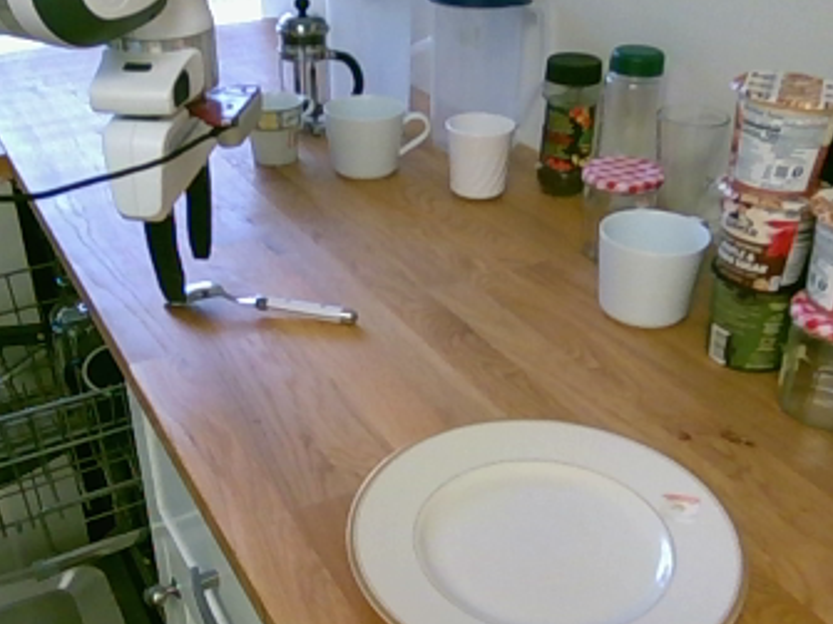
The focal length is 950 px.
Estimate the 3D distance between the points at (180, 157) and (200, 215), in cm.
11.7
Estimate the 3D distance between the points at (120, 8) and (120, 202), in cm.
14.4
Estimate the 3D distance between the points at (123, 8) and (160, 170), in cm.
11.8
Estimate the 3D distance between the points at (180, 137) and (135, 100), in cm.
7.7
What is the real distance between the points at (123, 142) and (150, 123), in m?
0.025
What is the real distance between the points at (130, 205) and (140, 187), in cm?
1.7
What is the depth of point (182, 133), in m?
0.779
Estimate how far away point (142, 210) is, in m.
0.731
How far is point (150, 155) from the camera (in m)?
0.711
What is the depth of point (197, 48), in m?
0.736
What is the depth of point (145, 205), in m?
0.729
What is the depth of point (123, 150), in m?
0.712
